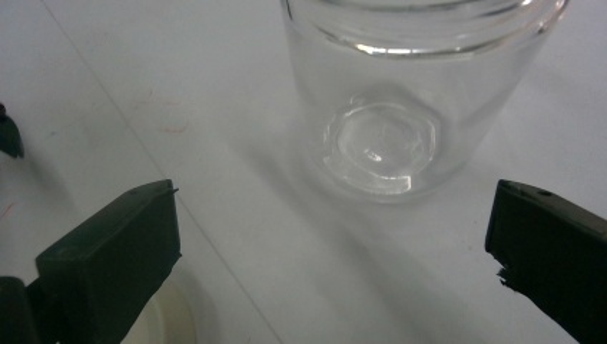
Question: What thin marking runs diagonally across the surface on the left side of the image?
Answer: Line

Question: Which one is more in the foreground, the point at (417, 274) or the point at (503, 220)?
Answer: The point at (503, 220)

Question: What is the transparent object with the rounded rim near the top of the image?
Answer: It is a clear, open-looking container, such as a drinking glass or a jar.

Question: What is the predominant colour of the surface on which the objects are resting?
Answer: White

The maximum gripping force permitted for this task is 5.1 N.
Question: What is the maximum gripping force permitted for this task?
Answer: 5.1 N

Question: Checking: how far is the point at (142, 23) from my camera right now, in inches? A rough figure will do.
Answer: Approx. 10in

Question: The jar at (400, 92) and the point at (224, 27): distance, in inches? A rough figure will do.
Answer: Approx. 6in

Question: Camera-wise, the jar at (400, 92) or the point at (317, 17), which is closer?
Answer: The jar at (400, 92)

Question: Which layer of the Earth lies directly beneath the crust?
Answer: The mantle lies directly beneath the Earth's crust.

